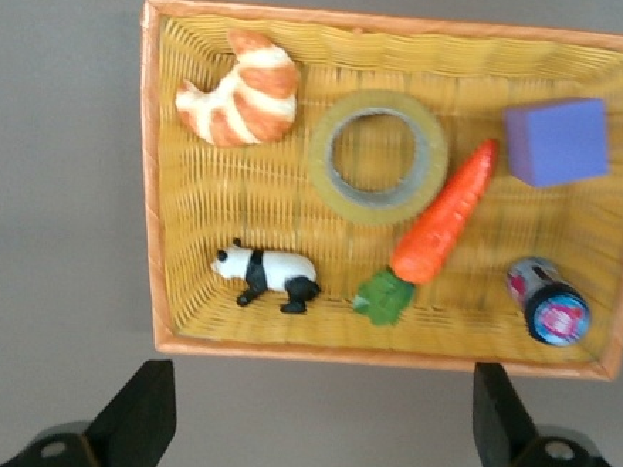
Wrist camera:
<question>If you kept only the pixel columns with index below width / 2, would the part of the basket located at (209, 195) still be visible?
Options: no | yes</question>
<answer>yes</answer>
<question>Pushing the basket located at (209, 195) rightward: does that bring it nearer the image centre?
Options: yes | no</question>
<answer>yes</answer>
